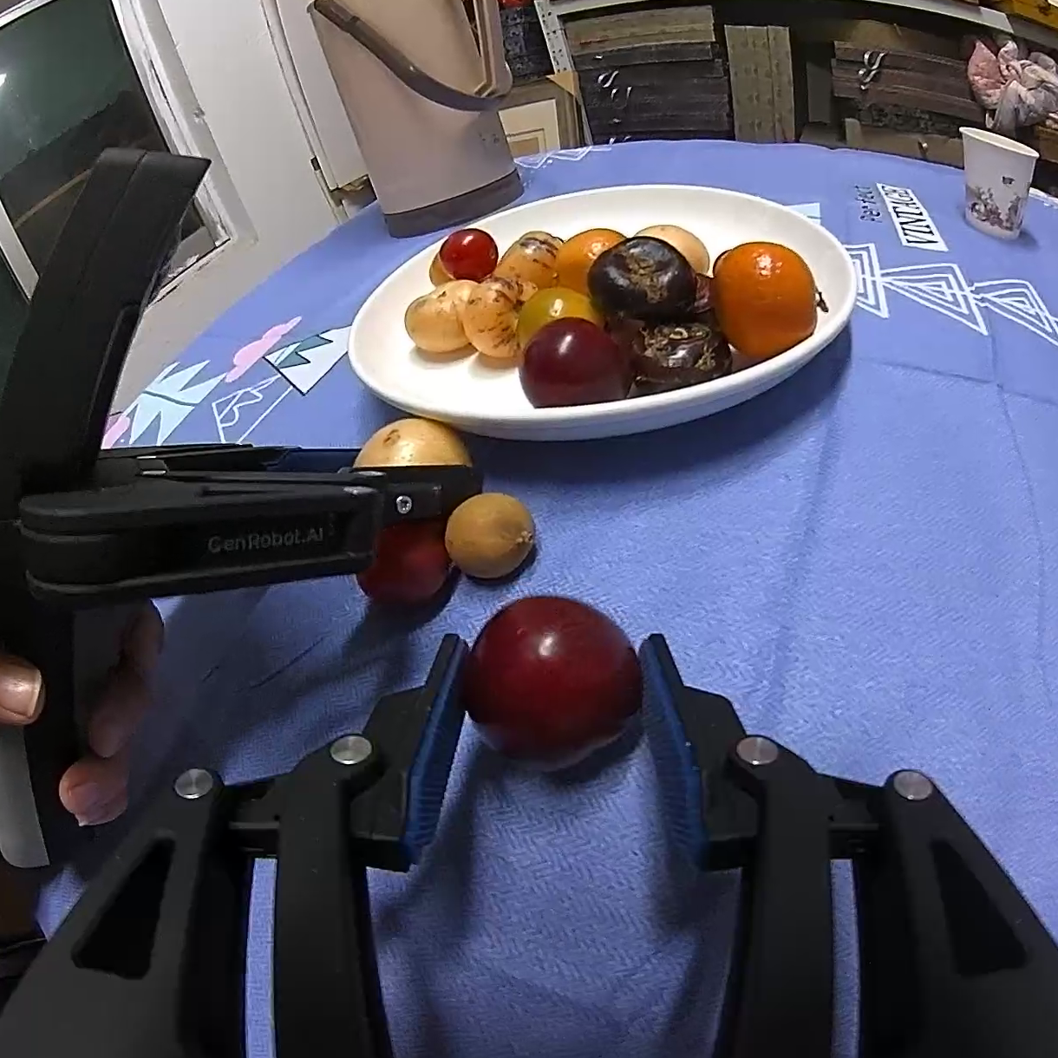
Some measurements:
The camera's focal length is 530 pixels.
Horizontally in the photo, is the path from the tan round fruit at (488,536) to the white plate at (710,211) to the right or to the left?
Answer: right
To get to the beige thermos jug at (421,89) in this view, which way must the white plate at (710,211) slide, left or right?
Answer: left
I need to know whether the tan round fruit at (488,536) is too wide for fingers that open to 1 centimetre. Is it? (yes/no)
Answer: Yes
